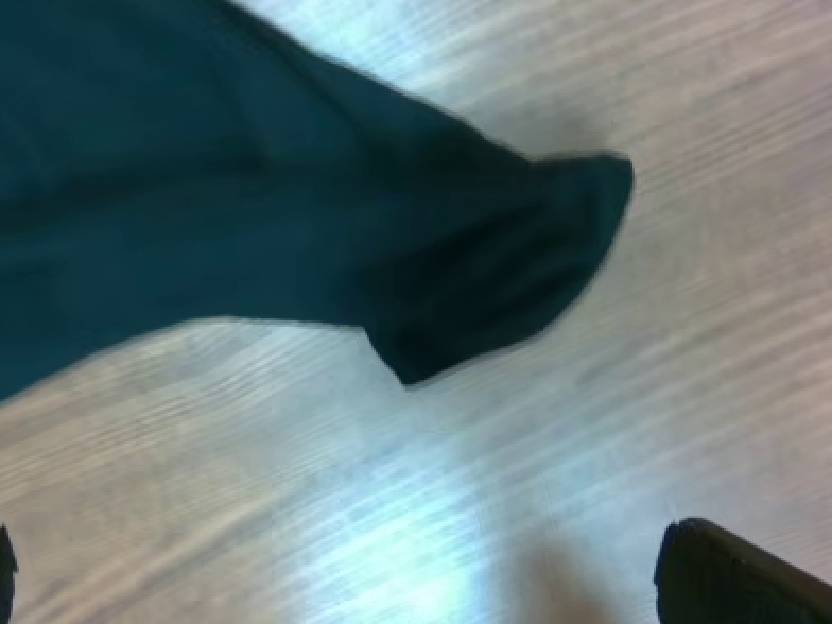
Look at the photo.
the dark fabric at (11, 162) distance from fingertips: 30.3 cm
